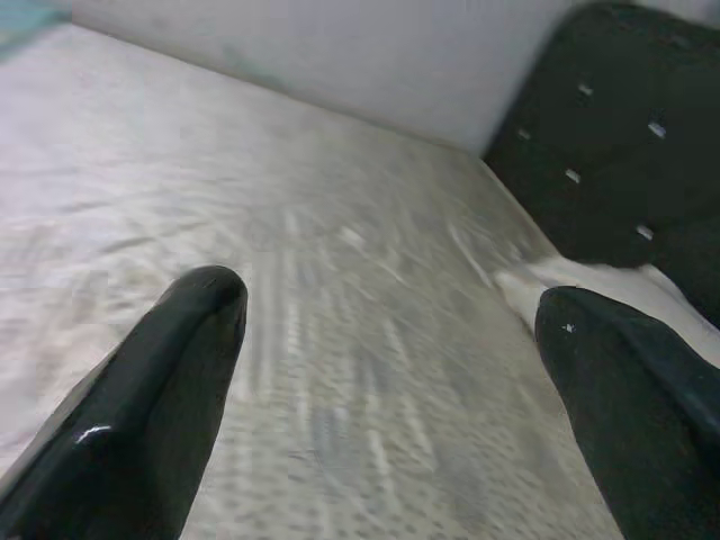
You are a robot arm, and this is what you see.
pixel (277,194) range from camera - 85.2 centimetres
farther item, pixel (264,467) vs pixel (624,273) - pixel (624,273)
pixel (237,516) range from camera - 40.0 centimetres
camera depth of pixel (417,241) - 91.7 centimetres
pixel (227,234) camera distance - 70.2 centimetres
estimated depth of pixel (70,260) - 54.8 centimetres
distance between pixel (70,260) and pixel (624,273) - 87.3 centimetres
